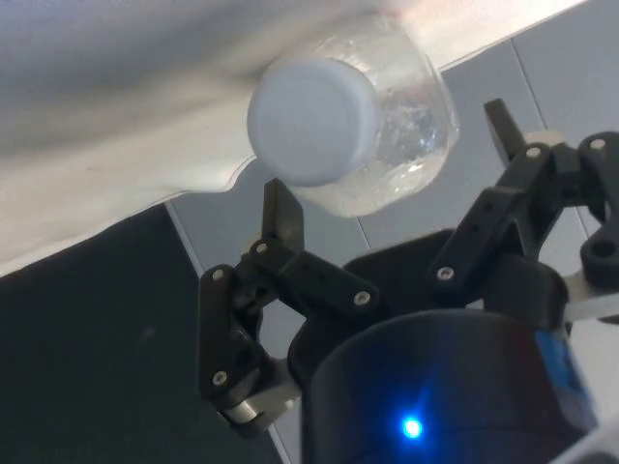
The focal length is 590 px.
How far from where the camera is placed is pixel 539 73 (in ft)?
3.307

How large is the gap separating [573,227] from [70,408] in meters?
0.884

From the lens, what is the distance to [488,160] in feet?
3.472

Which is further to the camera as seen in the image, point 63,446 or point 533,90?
point 533,90

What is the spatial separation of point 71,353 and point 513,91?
859mm

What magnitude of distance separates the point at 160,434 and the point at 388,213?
0.589 meters

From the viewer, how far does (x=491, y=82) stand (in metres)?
1.030

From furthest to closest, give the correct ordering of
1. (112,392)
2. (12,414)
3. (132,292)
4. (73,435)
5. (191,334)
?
(191,334), (132,292), (112,392), (73,435), (12,414)

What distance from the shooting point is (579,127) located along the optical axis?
101.2cm

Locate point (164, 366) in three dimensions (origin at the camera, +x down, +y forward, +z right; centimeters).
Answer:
(23.7, 112.6, -27.9)

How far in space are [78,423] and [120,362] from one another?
130mm

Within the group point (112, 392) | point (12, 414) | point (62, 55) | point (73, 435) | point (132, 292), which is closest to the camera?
point (62, 55)

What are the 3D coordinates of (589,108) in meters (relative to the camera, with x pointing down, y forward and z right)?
(-0.226, 1.002, 0.469)

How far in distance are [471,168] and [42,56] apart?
1.023 metres

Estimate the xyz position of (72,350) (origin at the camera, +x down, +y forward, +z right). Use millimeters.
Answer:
(173, 953, -385)

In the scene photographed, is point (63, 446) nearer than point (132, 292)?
Yes

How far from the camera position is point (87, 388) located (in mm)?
963

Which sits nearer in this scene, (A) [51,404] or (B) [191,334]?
(A) [51,404]

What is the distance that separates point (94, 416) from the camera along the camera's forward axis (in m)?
0.963

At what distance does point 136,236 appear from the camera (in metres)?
1.144

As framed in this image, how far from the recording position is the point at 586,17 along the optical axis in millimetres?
970

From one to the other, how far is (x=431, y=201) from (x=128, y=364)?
24.61 inches

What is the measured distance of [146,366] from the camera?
1.084 meters
